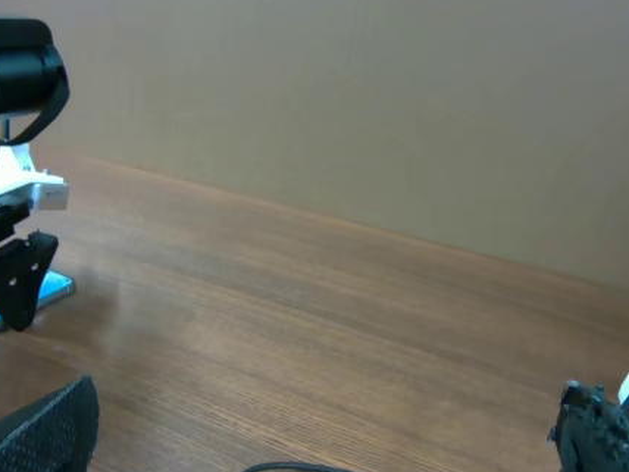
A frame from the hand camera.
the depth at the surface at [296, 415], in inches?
13.2 inches
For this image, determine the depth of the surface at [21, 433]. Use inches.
2.9 inches
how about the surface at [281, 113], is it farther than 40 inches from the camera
nope
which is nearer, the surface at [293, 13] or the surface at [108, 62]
the surface at [293, 13]
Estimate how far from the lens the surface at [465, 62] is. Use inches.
21.0 inches
